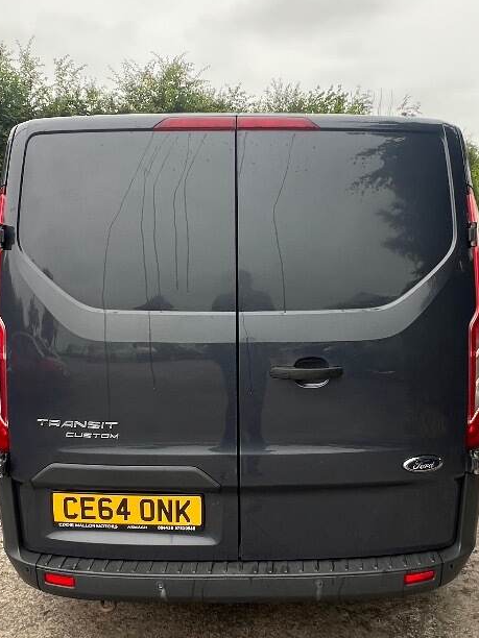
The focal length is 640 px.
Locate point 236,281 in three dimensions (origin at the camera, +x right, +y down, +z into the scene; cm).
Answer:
(-1, -12, 217)

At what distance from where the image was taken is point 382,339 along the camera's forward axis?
7.04ft

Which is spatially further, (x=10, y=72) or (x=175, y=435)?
(x=10, y=72)

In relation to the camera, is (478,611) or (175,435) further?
(478,611)

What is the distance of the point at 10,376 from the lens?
223cm

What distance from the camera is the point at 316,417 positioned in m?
2.15

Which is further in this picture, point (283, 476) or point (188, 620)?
point (188, 620)

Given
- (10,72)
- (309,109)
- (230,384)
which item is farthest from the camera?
(309,109)

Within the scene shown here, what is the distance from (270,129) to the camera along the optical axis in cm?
228

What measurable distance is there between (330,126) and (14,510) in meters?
1.77

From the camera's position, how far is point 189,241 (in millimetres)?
2196

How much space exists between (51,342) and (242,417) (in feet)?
2.28

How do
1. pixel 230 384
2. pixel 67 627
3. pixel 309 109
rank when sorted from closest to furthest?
pixel 230 384 < pixel 67 627 < pixel 309 109

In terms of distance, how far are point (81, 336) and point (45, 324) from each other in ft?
0.45

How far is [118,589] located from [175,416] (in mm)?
642

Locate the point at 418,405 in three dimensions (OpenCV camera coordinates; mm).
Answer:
(621, 298, 2177)

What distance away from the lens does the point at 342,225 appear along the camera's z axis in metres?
2.20

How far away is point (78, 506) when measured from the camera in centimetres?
223

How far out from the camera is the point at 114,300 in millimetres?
2184

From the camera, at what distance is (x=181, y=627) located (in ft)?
8.96

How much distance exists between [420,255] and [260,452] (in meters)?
0.88

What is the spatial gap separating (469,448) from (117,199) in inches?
59.9

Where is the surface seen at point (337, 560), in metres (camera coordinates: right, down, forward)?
(0.35, 0.86, 2.23)
